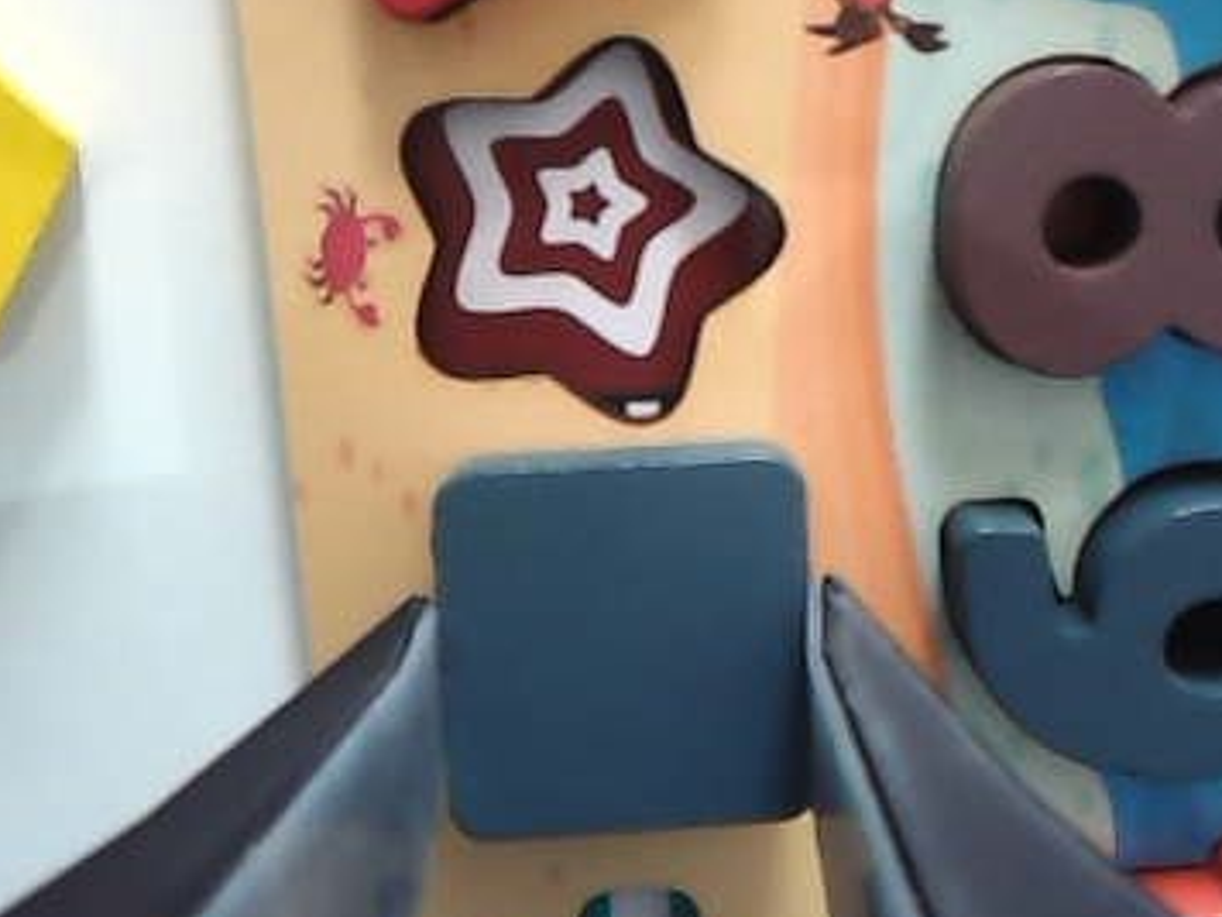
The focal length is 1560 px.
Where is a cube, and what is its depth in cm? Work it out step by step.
Position in the image: (623, 633)
Edge pixels: (614, 450), (634, 831)
Size in pixels = √((634 - 614)² + (831 - 450)²) = 382 px
True size ≈ 3.3 cm
Distance from the camera = focal length · true size / size in pixels = 1560 · 3.3 / 382 = 13.5 cm
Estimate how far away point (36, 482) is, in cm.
14.2
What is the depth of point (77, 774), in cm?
14.7
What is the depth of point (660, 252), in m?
0.146
